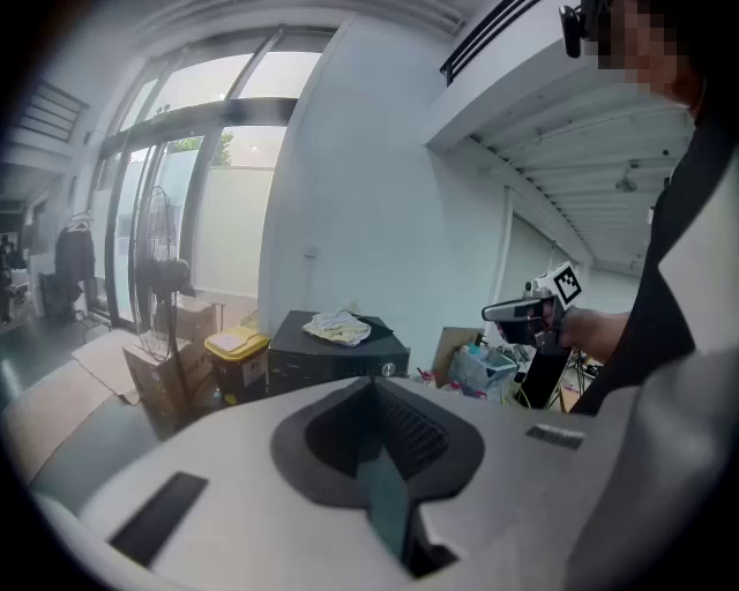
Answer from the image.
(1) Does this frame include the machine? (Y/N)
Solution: Y
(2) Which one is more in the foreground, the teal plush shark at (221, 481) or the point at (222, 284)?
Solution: This photo doesn't show any teal plush shark.
